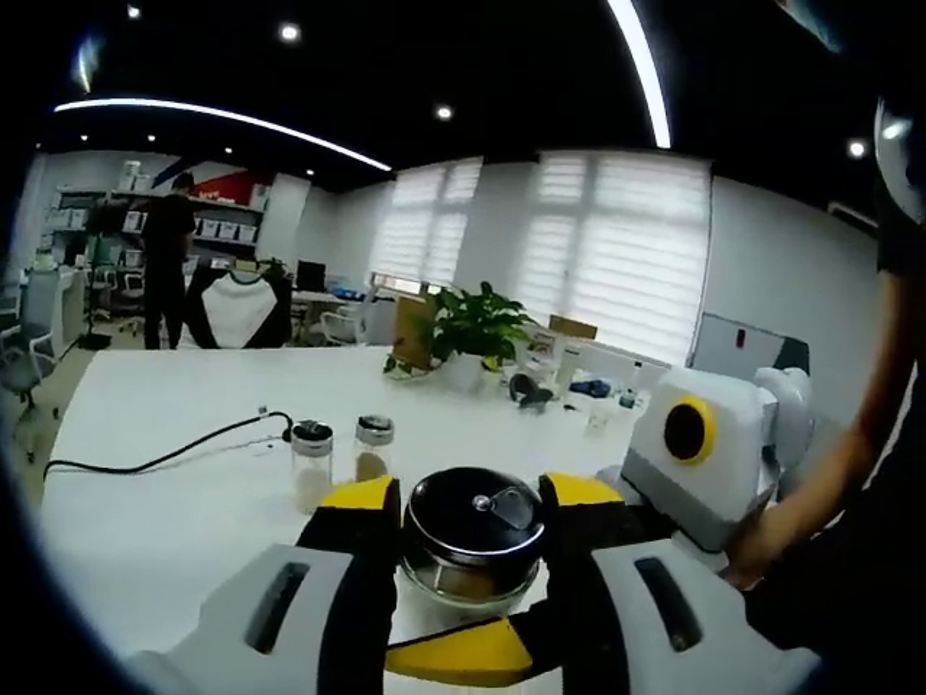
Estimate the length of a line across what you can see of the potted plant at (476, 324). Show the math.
Actual size ≈ 31.7 cm
Opposite edges: (432, 356), (512, 300)
Apparent size = √((512 - 432)² + (356 - 300)²) = 98 px
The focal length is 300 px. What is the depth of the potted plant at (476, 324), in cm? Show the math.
Distance from the camera = focal length · actual size / apparent size = 300 · 31.7 / 98 = 97.0 cm
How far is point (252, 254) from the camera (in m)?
3.724
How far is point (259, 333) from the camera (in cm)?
92.4
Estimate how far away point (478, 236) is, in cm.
310.1
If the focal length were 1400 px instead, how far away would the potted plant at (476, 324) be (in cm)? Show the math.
Distance from the camera = focal length · actual size / apparent size = 1400 · 31.7 / 98 = 452.9 cm
